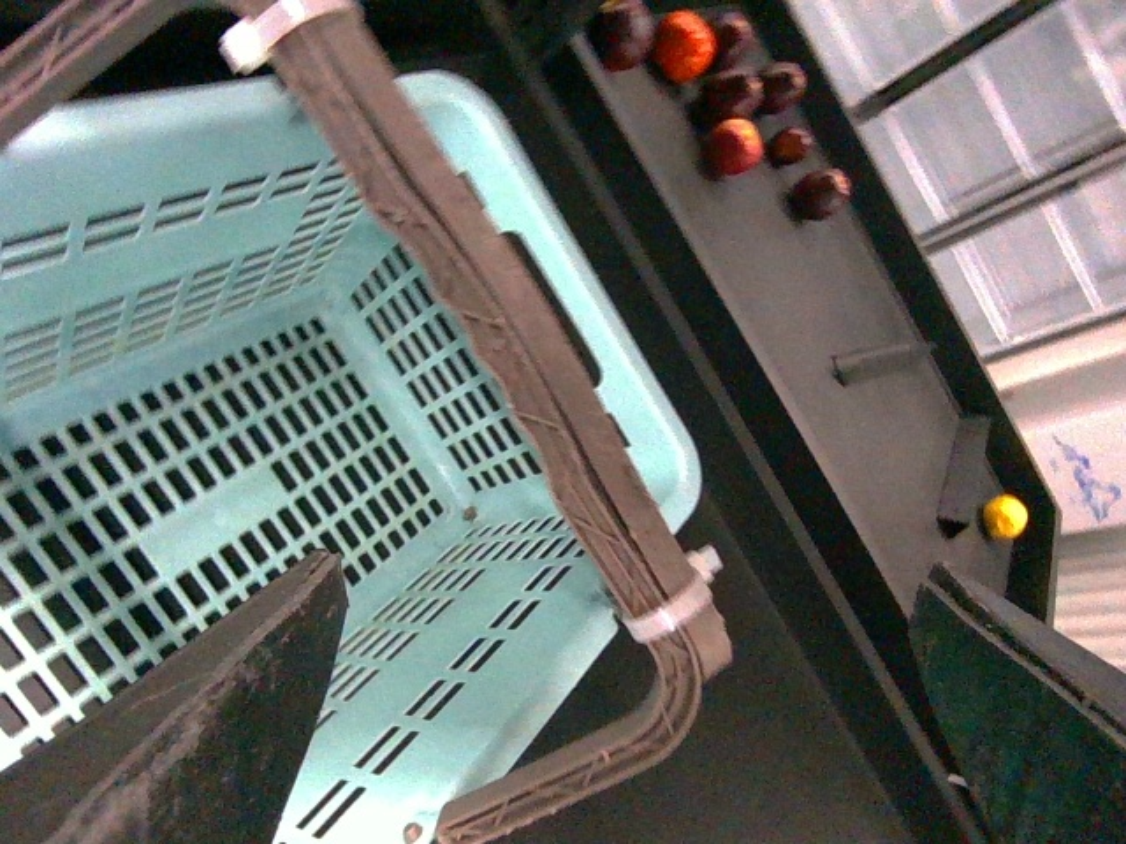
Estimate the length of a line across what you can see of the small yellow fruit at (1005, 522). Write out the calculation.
Real size ≈ 7.8 cm
Edges: (1005, 494), (1005, 538)
Apparent size = 538 − 494 = 44 px
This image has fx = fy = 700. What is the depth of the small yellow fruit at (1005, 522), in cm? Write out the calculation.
Depth = focal length × real size / apparent size = 700 × 7.8 / 44 = 124.1 cm
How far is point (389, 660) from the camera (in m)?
0.384
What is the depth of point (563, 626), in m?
0.332
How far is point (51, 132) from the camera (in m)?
0.229
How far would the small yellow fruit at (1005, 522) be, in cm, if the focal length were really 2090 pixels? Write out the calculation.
Depth = focal length × real size / apparent size = 2090 × 7.8 / 44 = 370.5 cm
